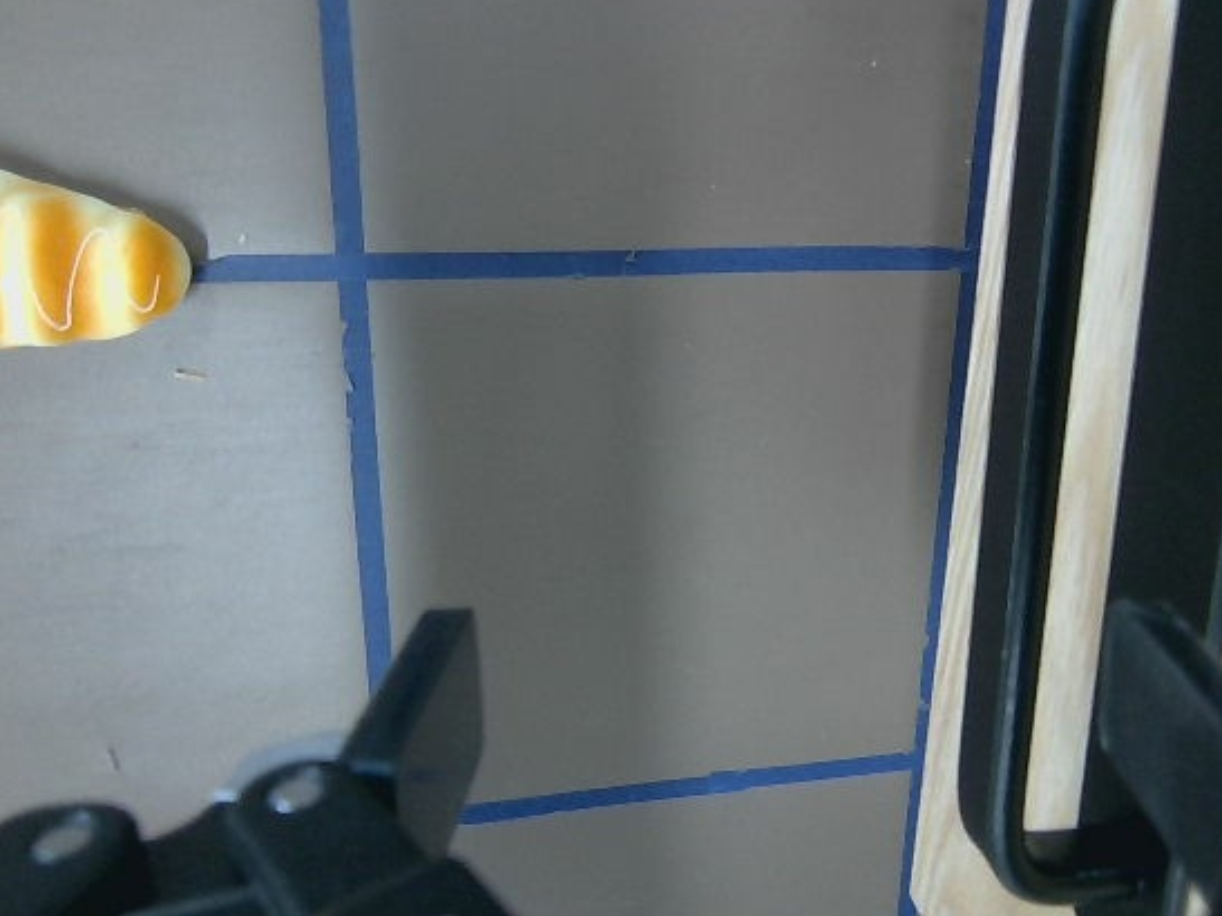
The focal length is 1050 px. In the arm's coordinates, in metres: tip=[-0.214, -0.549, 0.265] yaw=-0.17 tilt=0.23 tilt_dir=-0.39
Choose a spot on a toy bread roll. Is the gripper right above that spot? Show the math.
Toy bread roll: pixel (79, 269)
Going straight down, the gripper lands at: (612, 319)
Gap right in the picture ~ -0.170 m
Gap up in the picture ~ 0.032 m
Picture right, in the arm's axes = (cos(yaw), sin(yaw)) = (cos(-0.17), sin(-0.17)) = (0.986, -0.169)
Picture up, in the arm's axes = (-sin(yaw), cos(yaw)) = (0.169, 0.986)
Move = gap right * picture right + gap up * picture up = -0.170 * (0.986, -0.169) + 0.032 * (0.169, 0.986) = (-0.162, 0.060) m
Target = tip + move = (-0.214, -0.549) + (-0.162, 0.060) = (-0.376, -0.489) m
Distance to move = sqrt((-0.162)**2 + 0.060**2) = 0.173 m
Lined up (within 0.02 m)? 0.173 >= 0.02, so no
